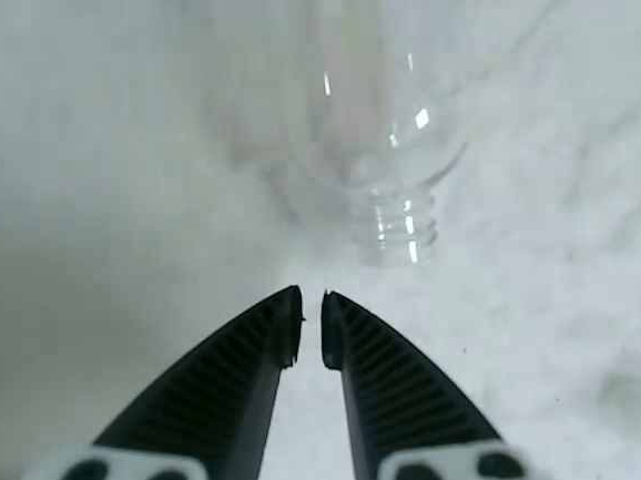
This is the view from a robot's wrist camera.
Q1. How far back from the lens is the surface at (105, 231)? A rough figure will do. Tell me briefly.
A1. About 140 mm.

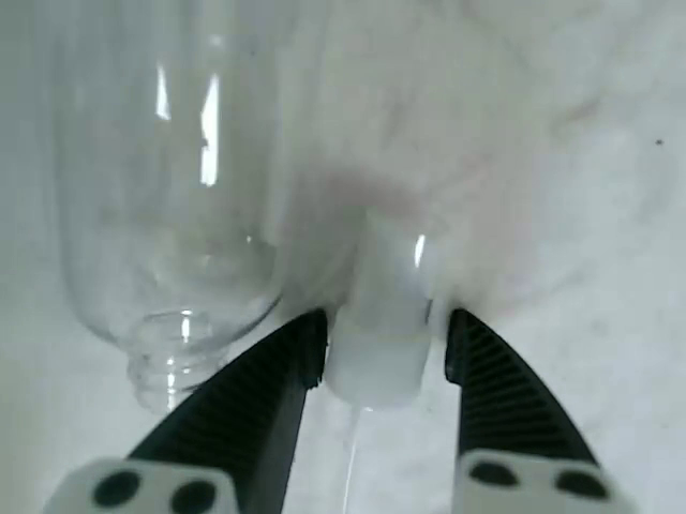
Q2. How far back from the lens is the surface at (417, 395)? A rough figure will do. Tell me briefly.
A2. About 125 mm.

